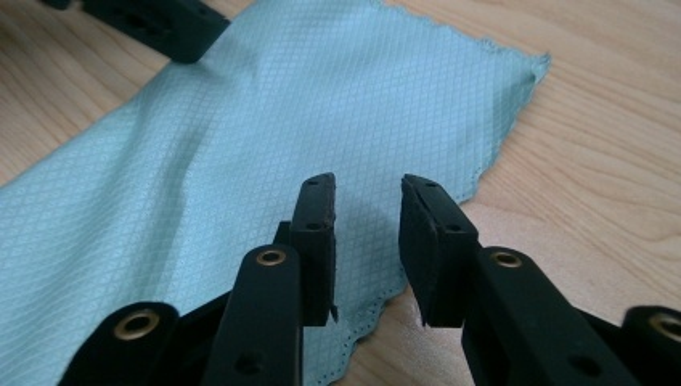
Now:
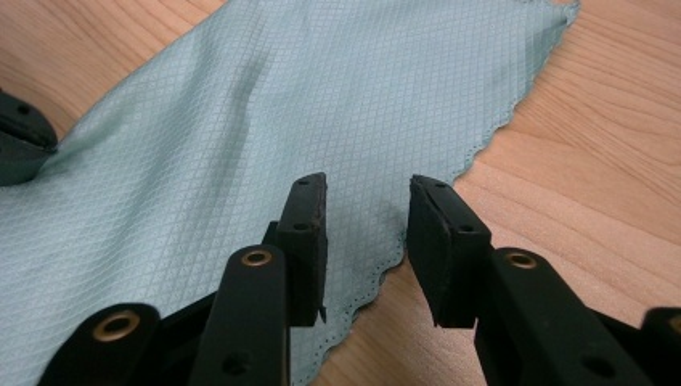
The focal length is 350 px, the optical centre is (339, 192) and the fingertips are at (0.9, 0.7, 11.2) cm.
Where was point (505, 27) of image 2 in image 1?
[471, 81]
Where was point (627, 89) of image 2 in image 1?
[602, 149]
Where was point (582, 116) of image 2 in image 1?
[554, 183]
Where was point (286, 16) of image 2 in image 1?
[235, 73]
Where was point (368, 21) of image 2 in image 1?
[323, 76]
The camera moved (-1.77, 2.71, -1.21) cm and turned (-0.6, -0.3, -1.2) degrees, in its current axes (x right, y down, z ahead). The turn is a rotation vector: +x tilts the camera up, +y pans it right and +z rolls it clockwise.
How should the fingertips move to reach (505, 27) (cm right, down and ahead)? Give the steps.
Same point in image 1: (471, 81)
Lens distortion: small
With the camera's turn undone = (471, 81) rotated by (0.6, 0.3, 1.2) degrees = (476, 80)
Parallax in y = 80 − 27 = 53 px
Pixels from centre = 80 − 192 = -112 px
Depth = (focal length × move down − pixels from centre × move ahead) / parallax = (350 × 2.71 − (-112) × (-1.21)) / 53 = (948.5 − 135.52) / 53 = 812.98 / 53 = 15.3 cm
Right of the camera = (x − centre x) × depth / focal length = (505 − 339) × 15.3 / 350 = 7.3 cm
Down from the camera = (y − centre y) × depth / focal length = (27 − 192) × 15.3 / 350 = -7.2 cm
From the fingertips = (right, down, depth) − fingertips = (7.3, -7.2, 15.3) − (0.9, 0.7, 11.2) = (6.4, -7.9, 4.1) cm
Between the fingers? no
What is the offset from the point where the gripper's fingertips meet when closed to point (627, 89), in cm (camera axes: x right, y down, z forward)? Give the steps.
Same point in image 1: (602, 149)
Lens distortion: small
With the camera's turn undone = (602, 149) rotated by (0.6, 0.3, 1.2) degrees = (606, 151)
Parallax in y = 151 − 89 = 62 px
Pixels from centre = 151 − 192 = -41 px
Depth = (focal length × move down − pixels from centre × move ahead) / parallax = (350 × 2.71 − (-41) × (-1.21)) / 62 = (948.5 − 49.61) / 62 = 898.89 / 62 = 14.5 cm
Right of the camera = (x − centre x) × depth / focal length = (627 − 339) × 14.5 / 350 = 11.9 cm
Down from the camera = (y − centre y) × depth / focal length = (89 − 192) × 14.5 / 350 = -4.3 cm
From the fingertips = (right, down, depth) − fingertips = (11.9, -4.3, 14.5) − (0.9, 0.7, 11.2) = (11.0, -5.0, 3.3) cm
Between the fingers? no
